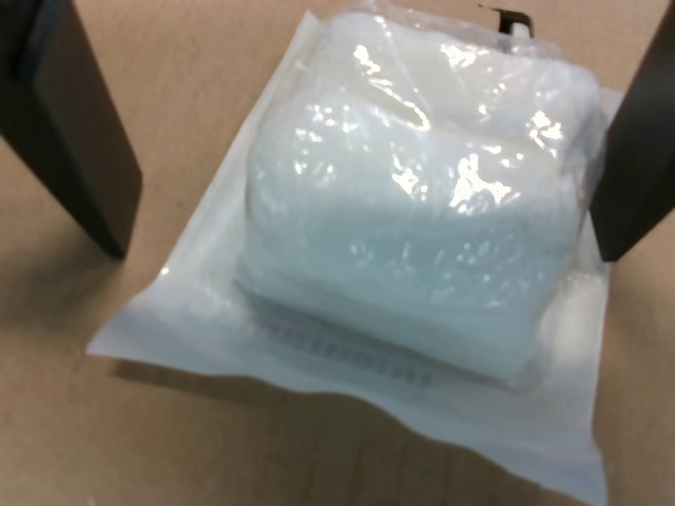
the cotton packet at 416,226 z-depth:
9 centimetres
the spot at 56,138 distance to camera:
9 centimetres
the spot at 56,138 → the cotton packet at 416,226 length:
5 centimetres
the spot at 410,426 range from camera:
10 centimetres
estimated depth of the spot at 563,414:
10 centimetres
the spot at 322,355 ↔ the spot at 191,393 distance:
2 centimetres
the spot at 353,181 camera depth:
9 centimetres
